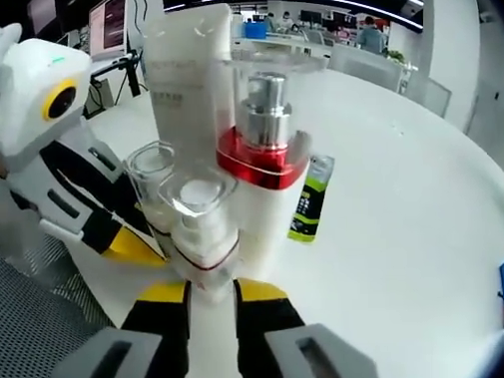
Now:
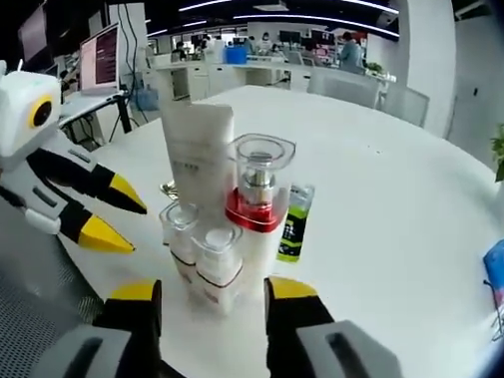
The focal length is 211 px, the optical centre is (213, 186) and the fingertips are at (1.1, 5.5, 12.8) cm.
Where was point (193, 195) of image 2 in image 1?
[173, 138]
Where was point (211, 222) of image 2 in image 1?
[192, 172]
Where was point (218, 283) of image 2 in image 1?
[201, 264]
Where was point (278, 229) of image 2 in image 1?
[295, 189]
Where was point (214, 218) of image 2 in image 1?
[198, 168]
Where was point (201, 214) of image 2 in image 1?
[178, 160]
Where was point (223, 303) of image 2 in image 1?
[210, 291]
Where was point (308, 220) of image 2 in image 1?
[326, 195]
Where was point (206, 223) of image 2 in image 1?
[184, 173]
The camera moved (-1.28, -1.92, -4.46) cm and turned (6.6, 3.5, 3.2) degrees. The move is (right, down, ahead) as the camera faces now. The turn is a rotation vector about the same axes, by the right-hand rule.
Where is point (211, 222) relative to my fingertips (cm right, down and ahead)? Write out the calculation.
In image 1: (192, 172)
Lens distortion: small
Without the rotation = (192, 172) rotated by (-6.6, -3.5, -3.2) degrees = (179, 198)
Parallax in x = 179 − 211 = -32 px
Pixels from centre = 179 − 213 = -34 px
Depth = (focal length × move right − pixels from centre × move ahead) / parallax = (211 × (-1.28) − (-34) × (-4.46)) / (-32) = (-270.08 − 151.64) / (-32) = -421.72 / (-32) = 13.2 cm
Right of the camera = (x − centre x) × depth / focal length = (211 − 213) × 13.2 / 211 = -0.1 cm
Down from the camera = (y − centre y) × depth / focal length = (222 − 186) × 13.2 / 211 = 2.3 cm
Offset = (right, down, depth) − fingertips = (-0.1, 2.3, 13.2) − (1.1, 5.5, 12.8) = (-1.2, -3.2, 0.4) cm
Between the fingers? no
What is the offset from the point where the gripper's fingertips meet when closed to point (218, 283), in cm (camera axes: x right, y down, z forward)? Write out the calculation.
In image 1: (201, 264)
Lens distortion: small
Without the rotation = (201, 264) rotated by (-6.6, -3.5, -3.2) degrees = (192, 294)
Parallax in x = 192 − 218 = -26 px
Pixels from centre = 192 − 213 = -21 px
Depth = (focal length × move right − pixels from centre × move ahead) / parallax = (211 × (-1.28) − (-21) × (-4.46)) / (-26) = (-270.08 − 93.66) / (-26) = -363.74 / (-26) = 14.0 cm
Right of the camera ≈ 0.3 cm
Down from the camera ≈ 7.0 cm
Offset = (right, down, depth) − fingertips = (0.3, 7.0, 14.0) − (1.1, 5.5, 12.8) = (-0.8, 1.5, 1.2) cm
Between the fingers? maybe
